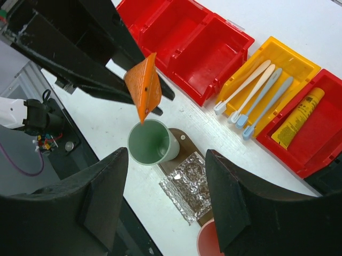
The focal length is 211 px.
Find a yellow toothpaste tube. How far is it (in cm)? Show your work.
Location: (299, 118)
Edges: (278, 143), (316, 88)
Size in the image = √((316 - 278)² + (143 - 88)²) = 67 px
Actual size ≈ 14.1 cm
Distance = focal length × actual size / size in the image = 211 × 14.1 / 67 = 44.4 cm
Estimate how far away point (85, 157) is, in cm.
61.3
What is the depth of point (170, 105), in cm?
56.3
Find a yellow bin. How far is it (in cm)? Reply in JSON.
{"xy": [299, 59], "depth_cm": 41.4}
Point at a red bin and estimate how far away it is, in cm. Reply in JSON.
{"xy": [326, 133], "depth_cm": 44.3}
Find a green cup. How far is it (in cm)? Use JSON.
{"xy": [152, 141], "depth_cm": 49.6}
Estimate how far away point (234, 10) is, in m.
0.56
